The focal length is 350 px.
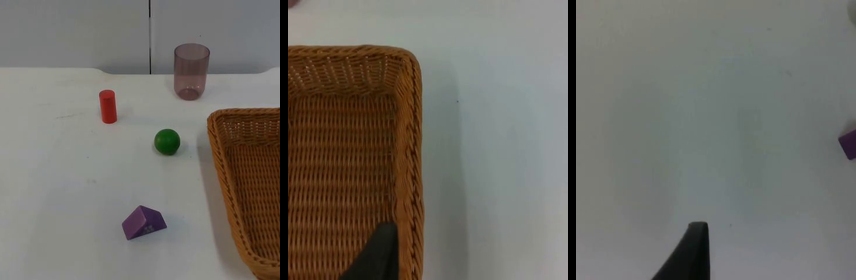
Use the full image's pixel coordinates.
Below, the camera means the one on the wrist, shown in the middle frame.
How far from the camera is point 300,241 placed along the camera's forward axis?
378mm

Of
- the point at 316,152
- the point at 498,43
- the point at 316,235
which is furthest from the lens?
the point at 498,43

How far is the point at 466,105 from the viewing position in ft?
1.510

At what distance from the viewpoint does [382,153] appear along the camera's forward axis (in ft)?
1.391

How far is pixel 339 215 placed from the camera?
39.2 centimetres

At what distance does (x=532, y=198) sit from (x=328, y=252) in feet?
0.765

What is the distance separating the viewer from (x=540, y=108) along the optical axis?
459 mm

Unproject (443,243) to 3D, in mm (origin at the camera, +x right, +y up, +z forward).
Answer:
(16, -113, 387)

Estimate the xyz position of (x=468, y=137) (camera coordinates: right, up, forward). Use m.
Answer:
(0.050, 0.002, 0.441)

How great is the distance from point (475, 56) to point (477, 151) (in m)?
0.140

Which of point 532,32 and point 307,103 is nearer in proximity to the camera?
point 307,103

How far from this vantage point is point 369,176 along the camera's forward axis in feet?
1.354

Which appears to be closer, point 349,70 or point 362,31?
point 349,70

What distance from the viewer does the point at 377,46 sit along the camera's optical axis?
16.34 inches

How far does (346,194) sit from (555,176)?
0.242 metres

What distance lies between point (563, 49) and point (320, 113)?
0.333 metres

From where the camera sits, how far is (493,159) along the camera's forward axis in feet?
1.406

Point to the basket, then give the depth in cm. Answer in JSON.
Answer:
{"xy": [332, 164], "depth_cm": 41.9}
